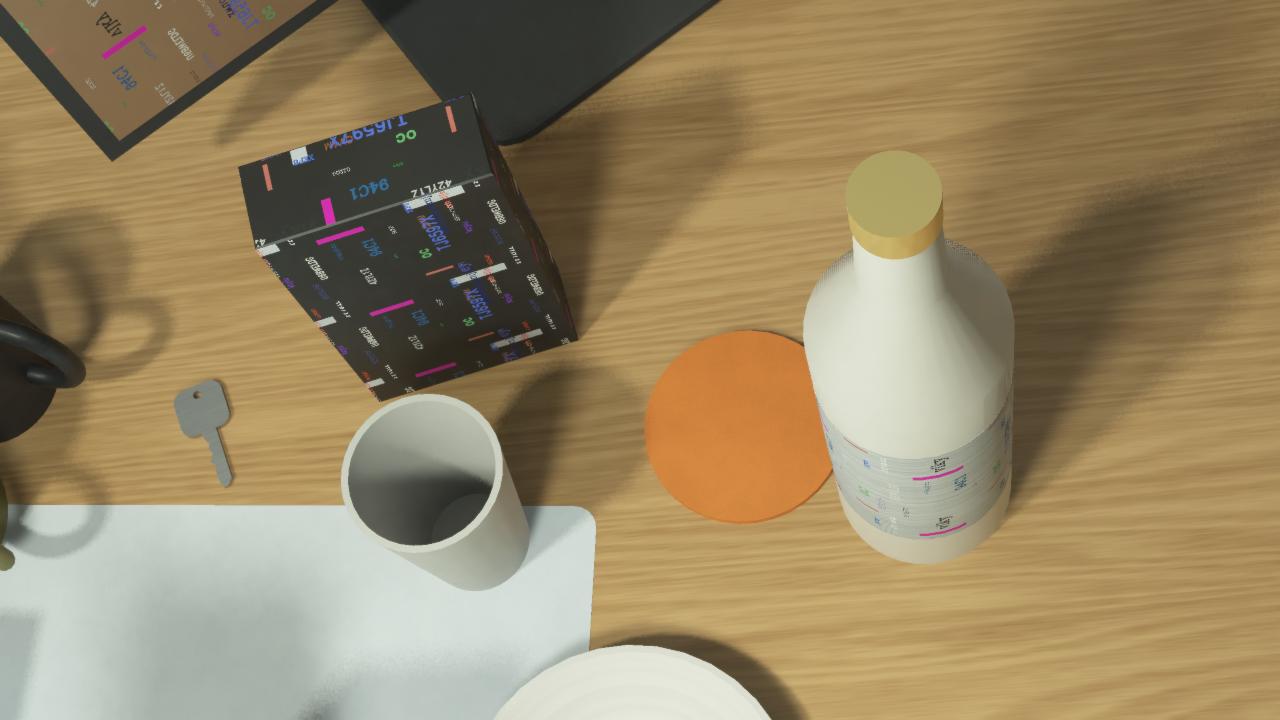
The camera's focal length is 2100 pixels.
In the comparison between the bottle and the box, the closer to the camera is the bottle.
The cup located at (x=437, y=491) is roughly 6.7 centimeters across.
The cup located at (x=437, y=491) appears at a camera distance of 94.4 centimeters.
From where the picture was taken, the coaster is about 95.0 centimeters away.
